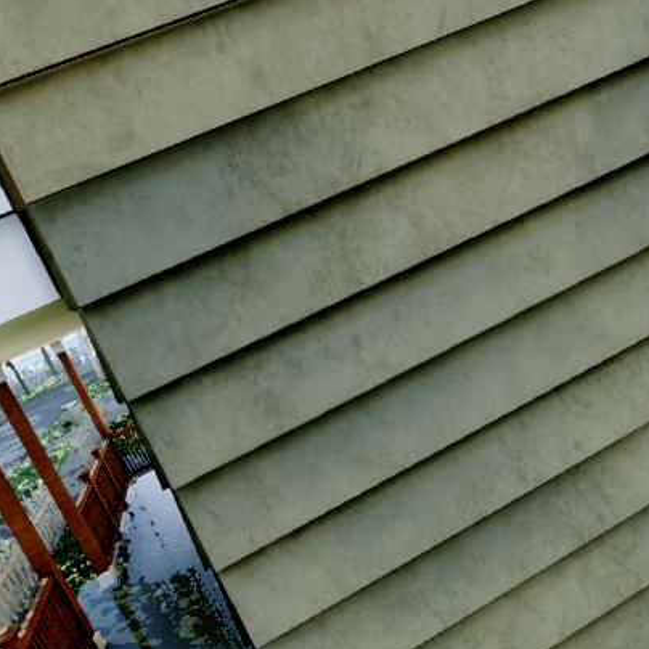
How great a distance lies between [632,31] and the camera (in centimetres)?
157

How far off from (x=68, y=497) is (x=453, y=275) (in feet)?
17.8

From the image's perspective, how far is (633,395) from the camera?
1.64 metres

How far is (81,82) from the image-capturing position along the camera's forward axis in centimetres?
115

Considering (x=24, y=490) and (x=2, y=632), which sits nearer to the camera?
(x=2, y=632)

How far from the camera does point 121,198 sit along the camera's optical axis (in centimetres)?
118

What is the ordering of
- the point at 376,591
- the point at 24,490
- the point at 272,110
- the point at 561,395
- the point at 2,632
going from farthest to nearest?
1. the point at 24,490
2. the point at 2,632
3. the point at 561,395
4. the point at 376,591
5. the point at 272,110

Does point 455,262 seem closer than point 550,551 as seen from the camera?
Yes

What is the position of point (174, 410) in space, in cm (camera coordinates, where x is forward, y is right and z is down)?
(124, -38, 22)

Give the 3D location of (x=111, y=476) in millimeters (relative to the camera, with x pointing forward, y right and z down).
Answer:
(7491, -3264, 2327)

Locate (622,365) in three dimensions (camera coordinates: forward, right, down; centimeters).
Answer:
(163, 89, 13)

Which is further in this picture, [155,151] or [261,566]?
[261,566]

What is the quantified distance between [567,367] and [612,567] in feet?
2.21

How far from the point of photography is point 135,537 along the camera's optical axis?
21.4ft

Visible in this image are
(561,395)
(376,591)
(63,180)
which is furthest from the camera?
(561,395)

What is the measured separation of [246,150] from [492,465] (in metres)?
1.10

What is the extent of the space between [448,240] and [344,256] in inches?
11.7

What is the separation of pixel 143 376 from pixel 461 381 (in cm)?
86

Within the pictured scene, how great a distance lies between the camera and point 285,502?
1330 mm

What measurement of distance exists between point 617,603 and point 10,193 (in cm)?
208

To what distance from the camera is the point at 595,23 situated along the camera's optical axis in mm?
1534

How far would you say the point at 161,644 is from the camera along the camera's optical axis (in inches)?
167

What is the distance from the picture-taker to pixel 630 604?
1.70 metres
